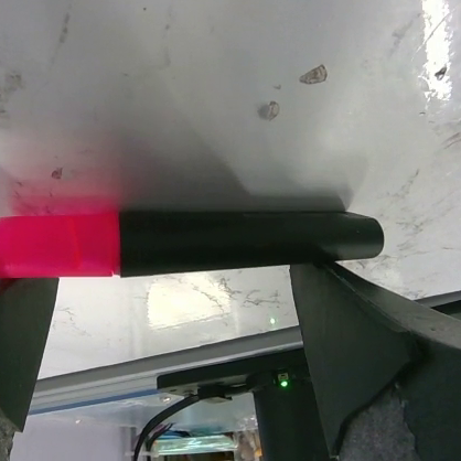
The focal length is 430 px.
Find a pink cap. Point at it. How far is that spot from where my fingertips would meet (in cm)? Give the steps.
Where the fingertips would meet: pixel (172, 254), depth ~ 14.9 cm
Pink cap: pixel (46, 245), depth ~ 11.3 cm
Forward = object depth - fingertip depth = 11.3 - 14.9 = -3.6 cm
Right of the fingertips ~ -3.2 cm
Down from the fingertips ~ -0.7 cm
Total distance = sqrt(forward**2 + right**2 + down**2) = sqrt((-3.6)**2 + (-3.2)**2 + (-0.7)**2) = 4.9 cm
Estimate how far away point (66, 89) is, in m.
0.087
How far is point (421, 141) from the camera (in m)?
0.110
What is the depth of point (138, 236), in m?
0.116
